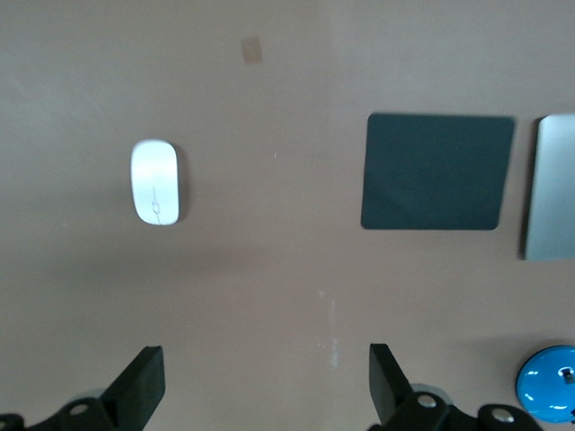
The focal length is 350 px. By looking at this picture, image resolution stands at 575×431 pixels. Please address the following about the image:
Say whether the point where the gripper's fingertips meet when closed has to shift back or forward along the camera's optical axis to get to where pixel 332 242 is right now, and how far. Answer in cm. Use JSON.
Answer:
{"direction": "forward", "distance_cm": 34.4}

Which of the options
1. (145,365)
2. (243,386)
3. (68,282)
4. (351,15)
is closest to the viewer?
(145,365)

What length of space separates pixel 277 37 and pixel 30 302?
513 millimetres

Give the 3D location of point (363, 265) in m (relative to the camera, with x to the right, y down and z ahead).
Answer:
(0.109, 0.069, 0.521)

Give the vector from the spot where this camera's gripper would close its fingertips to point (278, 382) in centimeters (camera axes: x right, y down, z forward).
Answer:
(-1.0, 20.6, 40.4)

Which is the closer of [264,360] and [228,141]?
[228,141]

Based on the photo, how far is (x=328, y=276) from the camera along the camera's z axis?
522 mm

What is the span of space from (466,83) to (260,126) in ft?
0.917

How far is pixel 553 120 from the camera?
474mm

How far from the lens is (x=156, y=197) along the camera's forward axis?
0.464 metres

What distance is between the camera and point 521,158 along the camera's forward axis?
1.605 ft

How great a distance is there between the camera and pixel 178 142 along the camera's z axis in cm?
46.0

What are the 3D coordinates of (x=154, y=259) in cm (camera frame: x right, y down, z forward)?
(-19.7, 5.7, 50.2)

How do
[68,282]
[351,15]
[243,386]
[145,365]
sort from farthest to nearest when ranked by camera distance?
1. [243,386]
2. [68,282]
3. [351,15]
4. [145,365]

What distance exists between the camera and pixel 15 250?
488 mm

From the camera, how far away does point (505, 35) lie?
0.444 metres

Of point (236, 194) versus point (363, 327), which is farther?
point (363, 327)

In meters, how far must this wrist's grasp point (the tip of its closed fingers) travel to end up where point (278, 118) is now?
0.352

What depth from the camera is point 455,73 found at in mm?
453

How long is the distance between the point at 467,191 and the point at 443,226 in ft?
0.197

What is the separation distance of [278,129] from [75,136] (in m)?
0.264

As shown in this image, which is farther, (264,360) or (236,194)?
(264,360)

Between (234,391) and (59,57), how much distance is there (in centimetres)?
53.8

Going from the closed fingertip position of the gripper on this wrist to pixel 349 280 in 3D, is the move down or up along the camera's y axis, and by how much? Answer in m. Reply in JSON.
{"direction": "down", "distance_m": 0.030}

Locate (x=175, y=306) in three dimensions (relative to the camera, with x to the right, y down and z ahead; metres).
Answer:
(-0.173, 0.131, 0.523)

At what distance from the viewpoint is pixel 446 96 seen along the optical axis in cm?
46.1

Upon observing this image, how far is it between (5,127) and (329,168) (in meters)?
0.423
